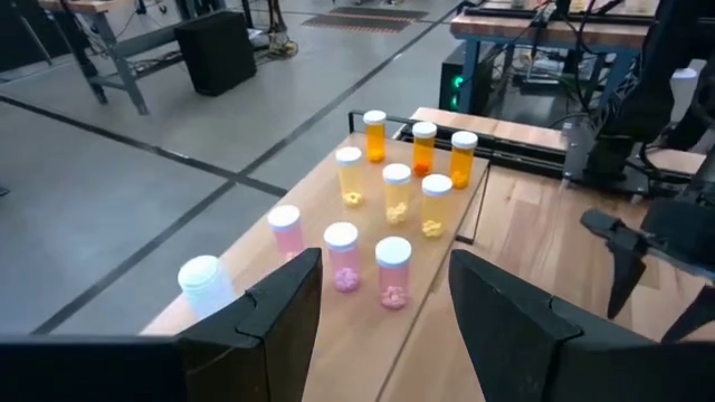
Q1. Measured only along the gripper's pointing direction, how far away from the fingertips is the ribbed white cap at (396, 172)? Report lengths in cm.
A1. 24.2 centimetres

Q2. Is the gripper to the left of the ribbed white cap at (396, 172) in the image?
A2. Yes

Q3. What's the approach distance from the fingertips to the yellow bottle at (465, 139)? Report lengths in cm.
A3. 28.9 centimetres

Q4. With a tolerance of 4 centimetres, is the gripper pointed at the yellow bottle at (465, 139)?
A4. No

